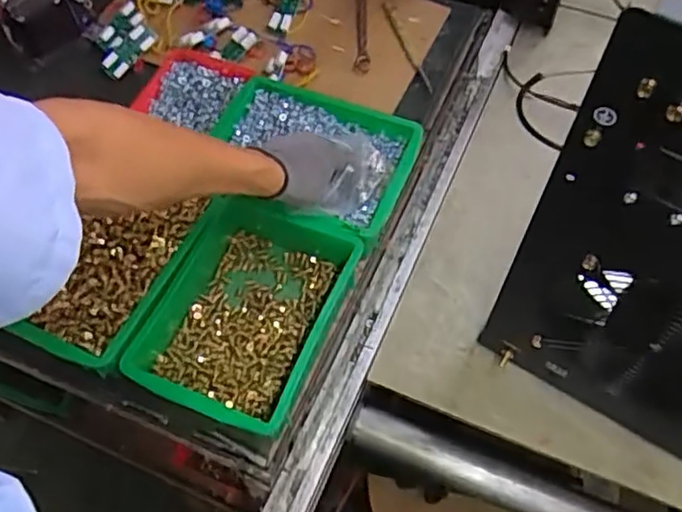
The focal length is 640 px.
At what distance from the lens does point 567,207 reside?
0.487 meters

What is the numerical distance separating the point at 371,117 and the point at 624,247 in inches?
15.58

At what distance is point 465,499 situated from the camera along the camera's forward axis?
85.6 cm

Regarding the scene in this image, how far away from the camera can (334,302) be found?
2.323ft

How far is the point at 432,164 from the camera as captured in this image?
88.4cm

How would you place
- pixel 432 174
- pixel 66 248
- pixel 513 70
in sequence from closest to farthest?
pixel 66 248
pixel 432 174
pixel 513 70

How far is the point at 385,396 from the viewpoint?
0.768 meters

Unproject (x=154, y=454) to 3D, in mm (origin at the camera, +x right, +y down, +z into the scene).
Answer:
(-296, 316, 1024)

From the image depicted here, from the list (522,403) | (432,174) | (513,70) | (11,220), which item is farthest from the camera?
(513,70)

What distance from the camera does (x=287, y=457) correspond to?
0.686 meters

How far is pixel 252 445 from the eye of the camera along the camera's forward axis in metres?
0.690

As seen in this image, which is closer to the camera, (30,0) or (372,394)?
(372,394)

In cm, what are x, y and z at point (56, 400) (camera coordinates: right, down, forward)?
(-45.6, 23.2, 103.4)

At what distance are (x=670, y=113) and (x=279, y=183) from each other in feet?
1.220

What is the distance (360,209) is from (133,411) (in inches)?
13.45

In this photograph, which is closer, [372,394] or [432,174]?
[372,394]

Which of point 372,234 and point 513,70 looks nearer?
point 372,234

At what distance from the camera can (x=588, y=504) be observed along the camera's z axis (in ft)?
2.222

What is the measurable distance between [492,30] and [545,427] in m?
0.634

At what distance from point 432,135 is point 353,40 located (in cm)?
18.9

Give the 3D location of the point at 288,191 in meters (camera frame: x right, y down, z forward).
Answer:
(-0.053, -0.066, 0.658)

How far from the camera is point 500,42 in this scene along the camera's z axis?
1024mm

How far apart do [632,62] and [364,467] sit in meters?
0.659
